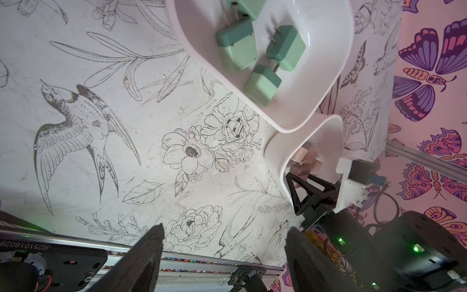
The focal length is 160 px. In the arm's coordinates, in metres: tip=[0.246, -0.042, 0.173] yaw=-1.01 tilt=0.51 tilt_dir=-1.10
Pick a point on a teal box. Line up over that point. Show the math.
Teal box: pixel (263, 83)
Spot straight below the gripper: (165, 126)
Offset right in the picture ~ 0.137 m
Offset up in the picture ~ 0.045 m
Picture right, in the arm's axes = (cos(yaw), sin(yaw)) = (cos(-1.01), sin(-1.01)) = (0.532, -0.847)
Picture up, in the arm's axes = (-sin(yaw), cos(yaw)) = (0.847, 0.532)
Move = offset right * picture right + offset up * picture up = 0.137 * (0.532, -0.847) + 0.045 * (0.847, 0.532) = (0.111, -0.092) m
Target = tip + move = (0.246, -0.042) + (0.111, -0.092) = (0.357, -0.134) m
Distance to move = sqrt(0.111**2 + (-0.092)**2) = 0.144 m
Lined up before the move (within 0.02 m)? 0.144 >= 0.02, so no
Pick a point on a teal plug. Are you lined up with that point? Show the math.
Teal plug: pixel (286, 48)
Spot straight below the gripper: (165, 126)
Offset right in the picture ~ 0.172 m
Offset up in the picture ~ 0.087 m
Picture right, in the arm's axes = (cos(yaw), sin(yaw)) = (cos(-1.01), sin(-1.01)) = (0.532, -0.847)
Picture up, in the arm's axes = (-sin(yaw), cos(yaw)) = (0.847, 0.532)
Move = offset right * picture right + offset up * picture up = 0.172 * (0.532, -0.847) + 0.087 * (0.847, 0.532) = (0.165, -0.099) m
Target = tip + move = (0.246, -0.042) + (0.165, -0.099) = (0.411, -0.141) m
Distance to move = sqrt(0.165**2 + (-0.099)**2) = 0.192 m
Lined up (within 0.02 m)? 0.192 >= 0.02, so no
